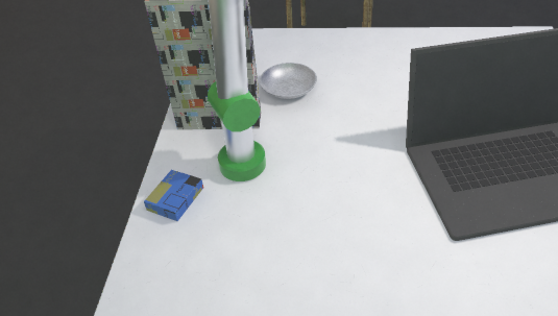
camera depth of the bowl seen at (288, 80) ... 1247 millimeters
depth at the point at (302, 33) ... 1403 millimeters
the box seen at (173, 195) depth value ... 976 millimeters
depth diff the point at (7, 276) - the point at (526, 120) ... 865 millimeters
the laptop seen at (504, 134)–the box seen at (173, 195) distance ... 672 millimeters
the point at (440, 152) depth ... 1031 millimeters
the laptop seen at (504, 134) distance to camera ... 1058 millimeters
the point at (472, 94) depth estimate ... 997 millimeters
